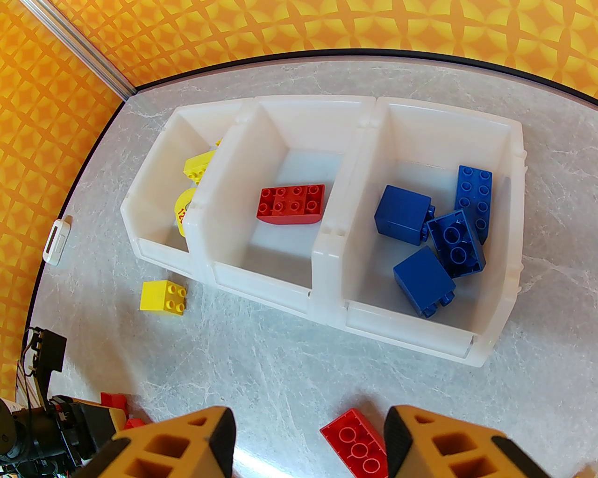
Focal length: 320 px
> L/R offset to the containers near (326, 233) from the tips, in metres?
right 0.014 m
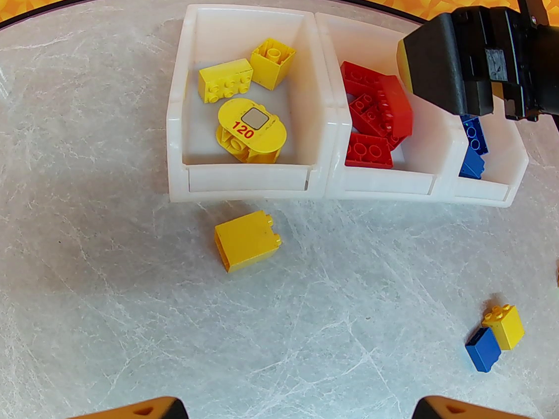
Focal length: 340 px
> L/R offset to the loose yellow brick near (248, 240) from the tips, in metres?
left 0.019 m
